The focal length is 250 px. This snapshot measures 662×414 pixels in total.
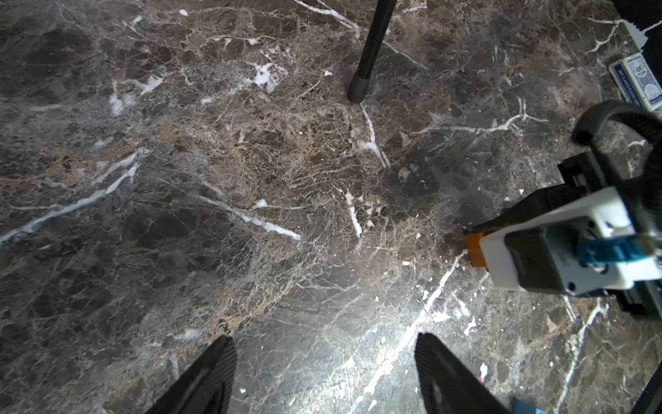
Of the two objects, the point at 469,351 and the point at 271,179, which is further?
the point at 469,351

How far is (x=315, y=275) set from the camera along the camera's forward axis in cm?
20.4

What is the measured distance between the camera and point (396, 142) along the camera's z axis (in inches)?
10.21

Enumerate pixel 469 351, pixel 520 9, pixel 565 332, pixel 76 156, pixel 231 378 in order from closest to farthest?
pixel 231 378, pixel 76 156, pixel 469 351, pixel 565 332, pixel 520 9

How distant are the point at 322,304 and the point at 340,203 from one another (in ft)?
0.269

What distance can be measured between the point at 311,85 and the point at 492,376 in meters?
0.312

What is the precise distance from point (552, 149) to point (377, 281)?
31.3cm

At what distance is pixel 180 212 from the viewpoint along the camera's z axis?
18.0 centimetres

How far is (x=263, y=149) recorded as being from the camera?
21.1 centimetres

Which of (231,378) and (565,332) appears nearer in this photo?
(231,378)

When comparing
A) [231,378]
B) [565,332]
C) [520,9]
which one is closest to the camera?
[231,378]

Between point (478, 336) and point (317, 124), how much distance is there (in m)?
0.245

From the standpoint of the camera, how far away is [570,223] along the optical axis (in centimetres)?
12.4

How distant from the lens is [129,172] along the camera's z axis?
174 millimetres

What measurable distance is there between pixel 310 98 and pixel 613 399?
44.4 cm

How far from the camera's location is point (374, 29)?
7.71 inches

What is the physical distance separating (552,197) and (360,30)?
0.236 m

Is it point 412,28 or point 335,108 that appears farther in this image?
point 412,28

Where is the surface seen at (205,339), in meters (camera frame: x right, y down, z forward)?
(-0.088, 0.087, 0.170)

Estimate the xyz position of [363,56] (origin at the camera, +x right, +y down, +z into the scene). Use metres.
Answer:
(0.028, -0.122, 0.214)

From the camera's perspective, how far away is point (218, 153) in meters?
0.198

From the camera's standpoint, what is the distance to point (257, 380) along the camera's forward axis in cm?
17.5

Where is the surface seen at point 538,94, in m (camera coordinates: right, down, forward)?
(0.292, -0.149, 0.358)
